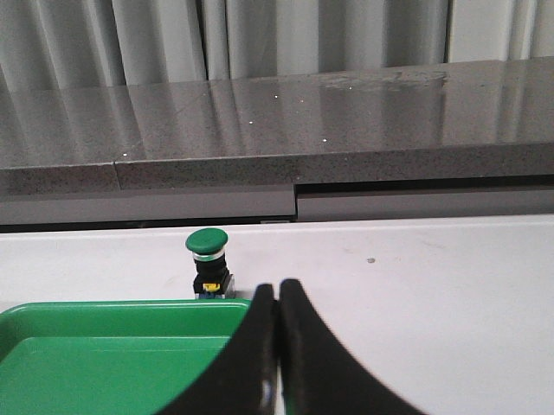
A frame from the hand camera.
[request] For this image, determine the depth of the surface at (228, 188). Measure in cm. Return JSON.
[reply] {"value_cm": 54.8}
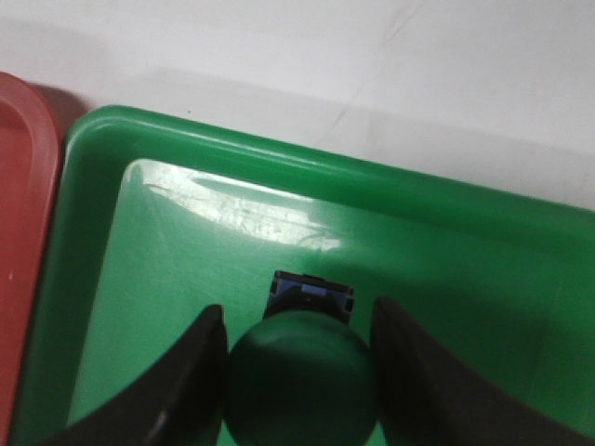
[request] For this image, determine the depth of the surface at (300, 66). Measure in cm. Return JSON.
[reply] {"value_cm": 22.1}
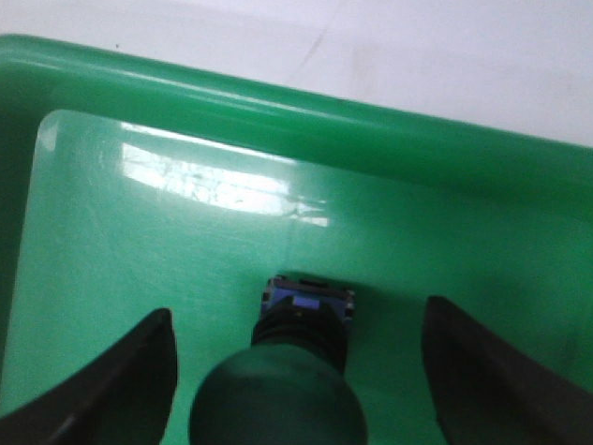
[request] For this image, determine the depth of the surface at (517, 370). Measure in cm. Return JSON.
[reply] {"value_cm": 8.1}
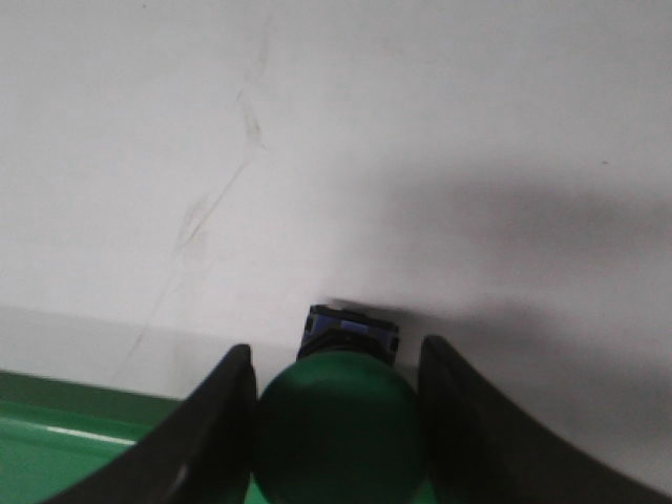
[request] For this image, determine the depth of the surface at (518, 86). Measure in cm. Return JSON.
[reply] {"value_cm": 18.3}
